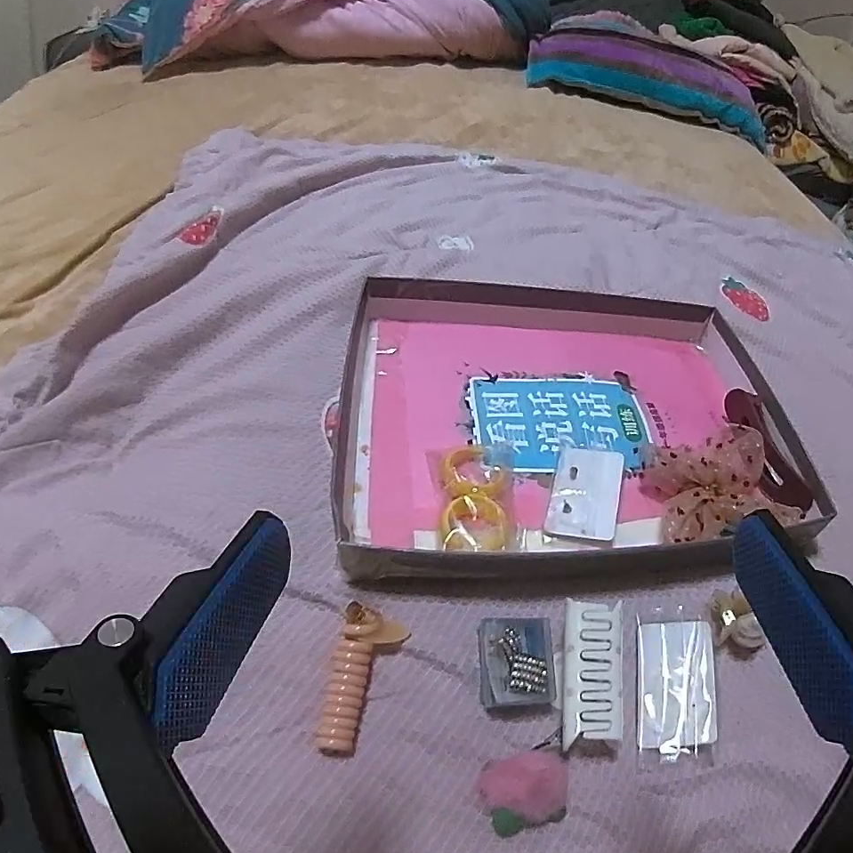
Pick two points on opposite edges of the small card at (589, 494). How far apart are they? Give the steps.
Real size ≈ 4.0 cm
Opposite edges: (551, 489), (619, 498)
Size in the image = sqrt((619 - 551)^2 + (498 - 489)^2) = 69 px
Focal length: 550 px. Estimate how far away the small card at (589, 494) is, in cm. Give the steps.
Depth = focal length * real size / size in the image = 550 * 4.0 / 69 = 31.9 cm
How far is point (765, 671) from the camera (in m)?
0.252
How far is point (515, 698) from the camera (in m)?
0.218
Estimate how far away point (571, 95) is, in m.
1.099
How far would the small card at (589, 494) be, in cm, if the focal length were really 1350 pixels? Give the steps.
Depth = focal length * real size / size in the image = 1350 * 4.0 / 69 = 78.3 cm
